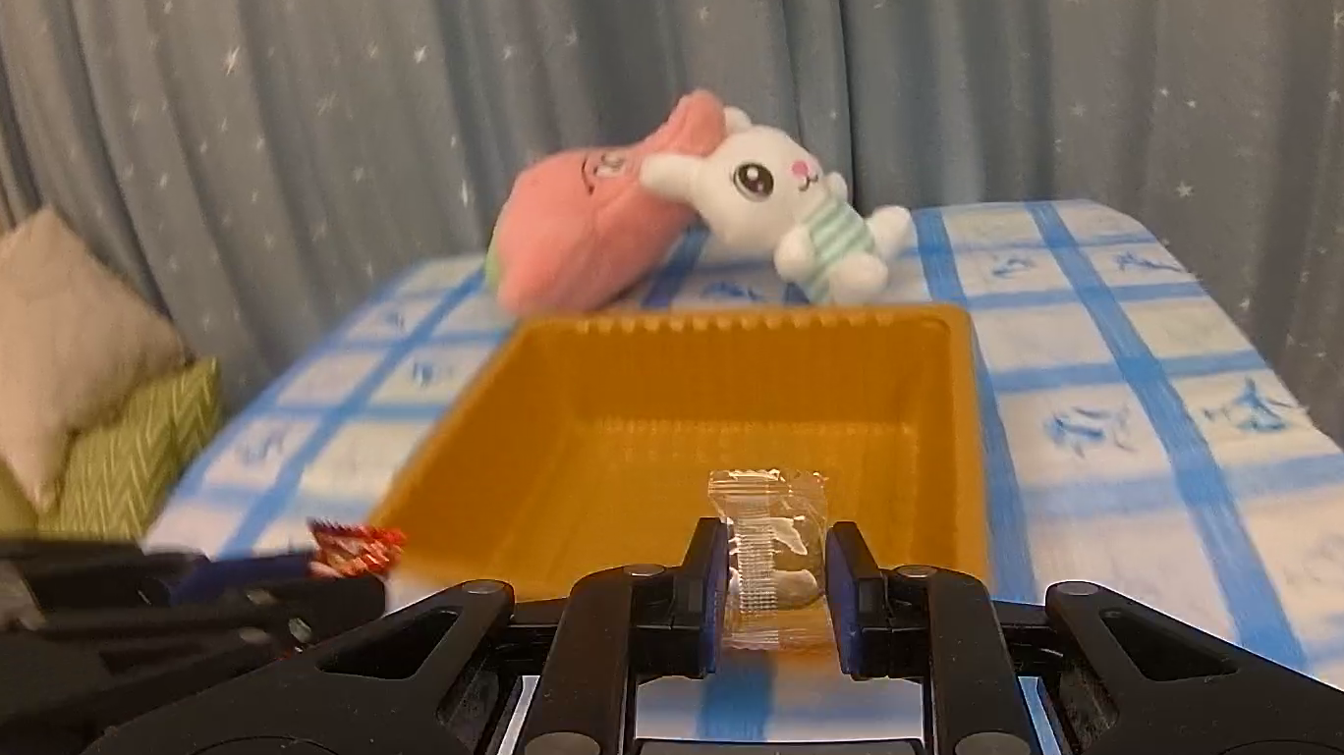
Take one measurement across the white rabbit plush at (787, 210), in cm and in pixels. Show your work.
Real size ≈ 15.2 cm
Edges: (704, 157), (887, 273)
Apparent size = √((887 - 704)² + (273 - 157)²) = 217 px
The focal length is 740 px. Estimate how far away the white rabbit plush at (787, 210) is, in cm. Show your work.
Depth = focal length × real size / apparent size = 740 × 15.2 / 217 = 51.8 cm
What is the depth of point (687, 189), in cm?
50.3
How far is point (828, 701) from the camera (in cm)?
27.1
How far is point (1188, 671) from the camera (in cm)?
6.9
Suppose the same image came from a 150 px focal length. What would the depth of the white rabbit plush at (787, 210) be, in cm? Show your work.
Depth = focal length × real size / apparent size = 150 × 15.2 / 217 = 10.5 cm
